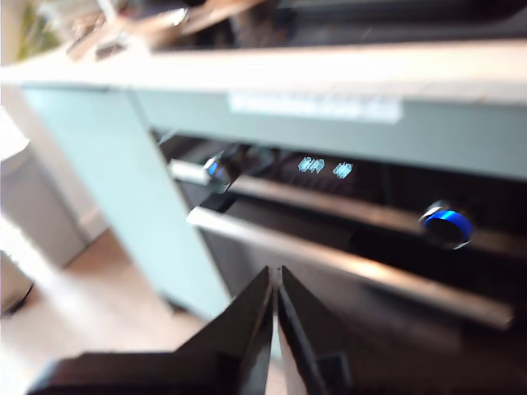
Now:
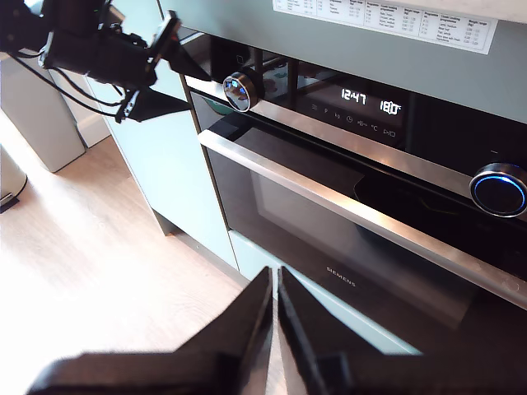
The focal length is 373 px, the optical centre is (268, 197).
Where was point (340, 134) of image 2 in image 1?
[308, 197]
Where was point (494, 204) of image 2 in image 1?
[444, 238]
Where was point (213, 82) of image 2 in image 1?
[195, 169]
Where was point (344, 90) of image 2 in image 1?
[303, 162]
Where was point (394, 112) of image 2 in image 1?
[346, 173]
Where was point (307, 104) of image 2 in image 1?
[276, 176]
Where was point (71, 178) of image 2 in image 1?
[76, 273]
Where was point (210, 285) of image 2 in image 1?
hidden
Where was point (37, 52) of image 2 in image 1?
moved
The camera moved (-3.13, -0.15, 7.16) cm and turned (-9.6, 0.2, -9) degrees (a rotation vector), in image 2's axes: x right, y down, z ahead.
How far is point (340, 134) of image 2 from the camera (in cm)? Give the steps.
Match in image 1: (308, 197)
Lens distortion: small
Without the rotation = (308, 197) rotated by (9.6, -0.2, 9) degrees = (312, 140)
Parallax in x = 312 - 340 = -28 px
Pixels from centre = 312 - 268 = 44 px
Depth = (focal length * move right - pixels from centre * move ahead) / parallax = (373 * (-3.13) - 44 * 7.16) / (-28) = (-1167.49 - 315.04) / (-28) = -1482.53 / (-28) = 52.9 cm
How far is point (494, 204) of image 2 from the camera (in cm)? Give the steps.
Match in image 1: (444, 238)
Lens distortion: small
Without the rotation = (444, 238) rotated by (9.6, -0.2, 9) degrees = (437, 202)
Parallax in x = 437 - 494 = -57 px
Pixels from centre = 437 - 268 = 169 px
Depth = (focal length * move right - pixels from centre * move ahead) / parallax = (373 * (-3.13) - 169 * 7.16) / (-57) = (-1167.49 - 1210.04) / (-57) = -2377.53 / (-57) = 41.7 cm
